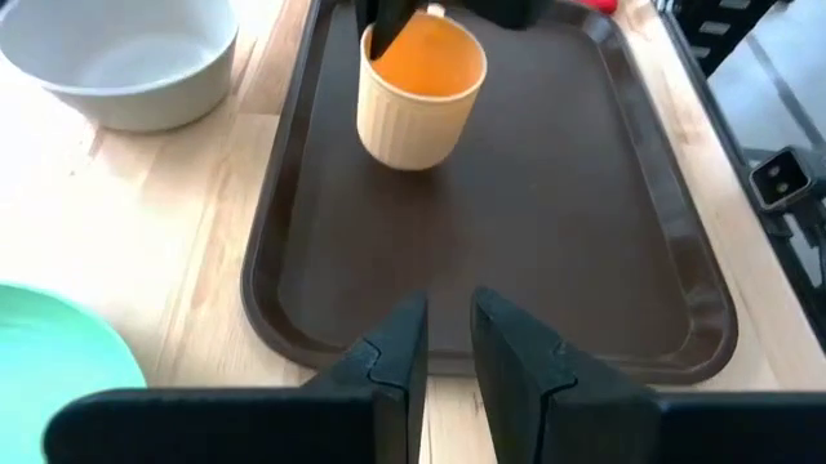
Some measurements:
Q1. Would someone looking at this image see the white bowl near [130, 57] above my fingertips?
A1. yes

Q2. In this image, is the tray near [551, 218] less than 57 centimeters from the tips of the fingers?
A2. yes

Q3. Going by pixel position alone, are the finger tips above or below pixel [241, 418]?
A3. above

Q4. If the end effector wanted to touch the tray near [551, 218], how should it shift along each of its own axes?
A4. right 10.5 centimeters, then down 5.3 centimeters, then forward 24.4 centimeters

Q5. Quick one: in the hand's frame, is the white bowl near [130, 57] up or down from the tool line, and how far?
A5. up 8.0 centimeters

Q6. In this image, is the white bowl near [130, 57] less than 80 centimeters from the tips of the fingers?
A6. yes

